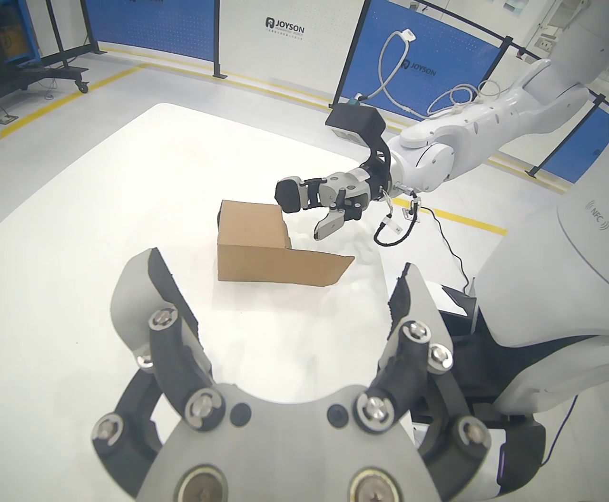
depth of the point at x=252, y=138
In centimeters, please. 60.0 centimeters
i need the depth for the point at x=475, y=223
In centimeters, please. 177.1 centimeters
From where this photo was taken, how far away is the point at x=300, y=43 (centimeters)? 229.1 centimeters
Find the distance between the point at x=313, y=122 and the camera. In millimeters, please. 2325 millimeters
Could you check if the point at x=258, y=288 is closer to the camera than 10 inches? No
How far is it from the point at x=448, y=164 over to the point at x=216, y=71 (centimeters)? 317.6 centimeters
